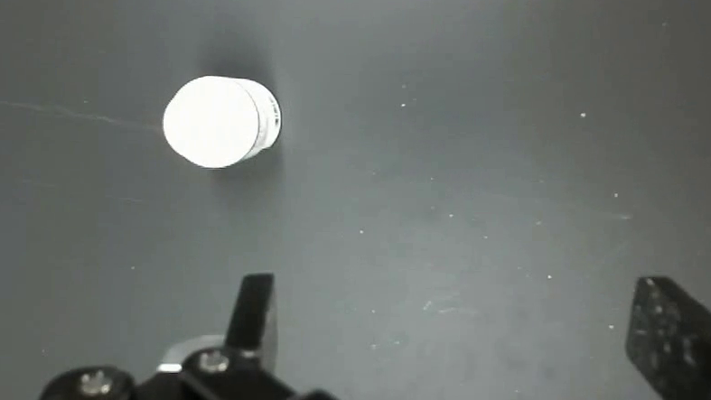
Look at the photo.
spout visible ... False
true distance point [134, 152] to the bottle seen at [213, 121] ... 5.0 in
